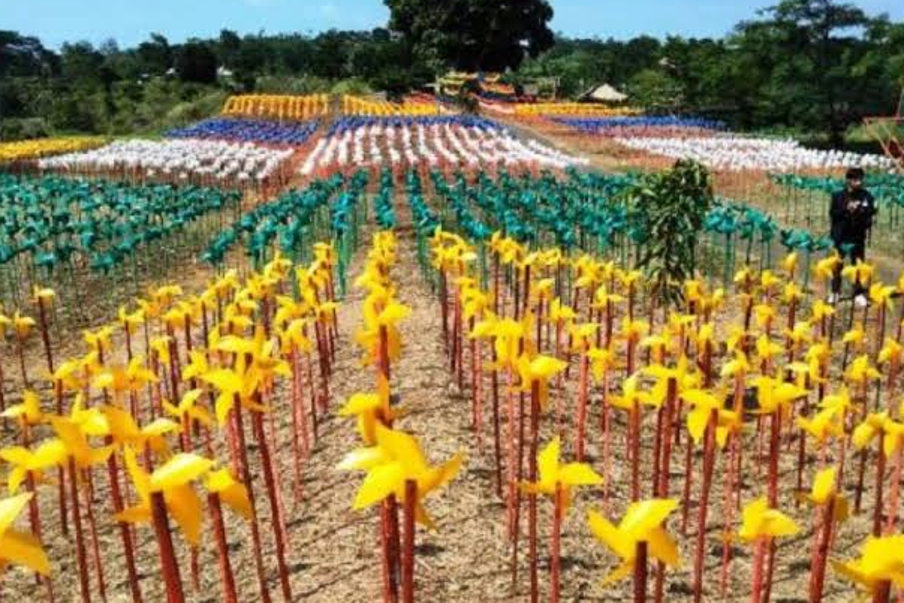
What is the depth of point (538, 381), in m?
4.230
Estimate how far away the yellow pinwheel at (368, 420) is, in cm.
311.7
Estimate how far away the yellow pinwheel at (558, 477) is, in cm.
320.9
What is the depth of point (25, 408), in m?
4.729
